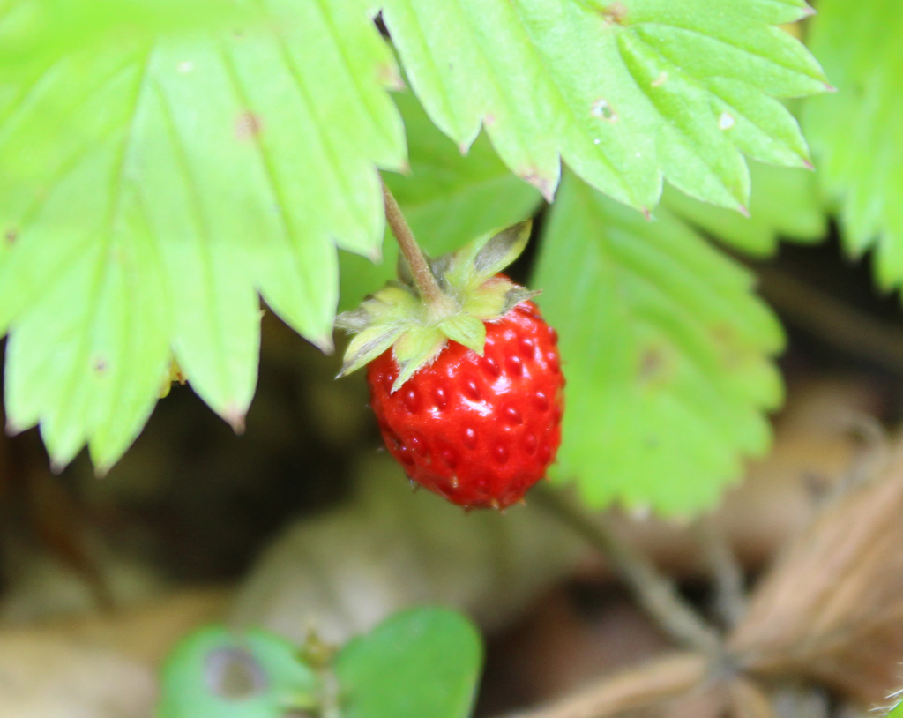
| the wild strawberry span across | 0.4 inches |
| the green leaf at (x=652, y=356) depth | 4.3 inches |
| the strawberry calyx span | 0.5 inches |
